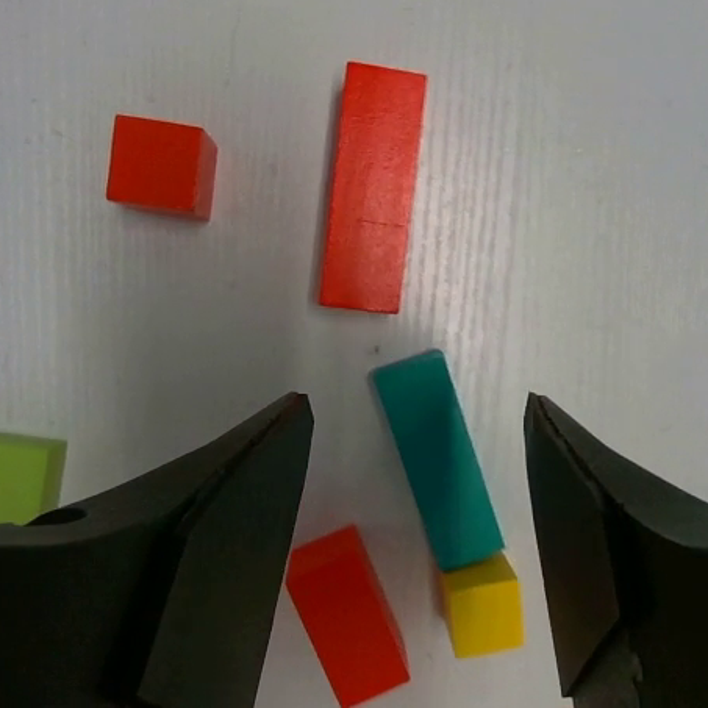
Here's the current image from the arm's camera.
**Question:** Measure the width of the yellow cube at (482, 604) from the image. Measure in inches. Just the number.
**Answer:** 1.0

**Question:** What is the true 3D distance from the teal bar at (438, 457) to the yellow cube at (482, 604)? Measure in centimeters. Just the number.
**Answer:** 5.1

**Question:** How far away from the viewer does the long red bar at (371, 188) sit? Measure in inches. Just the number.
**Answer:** 7.4

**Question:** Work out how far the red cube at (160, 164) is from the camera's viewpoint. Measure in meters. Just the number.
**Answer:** 0.177

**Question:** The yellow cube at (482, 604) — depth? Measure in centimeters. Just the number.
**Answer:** 20.6

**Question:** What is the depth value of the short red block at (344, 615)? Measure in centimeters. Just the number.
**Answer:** 19.9

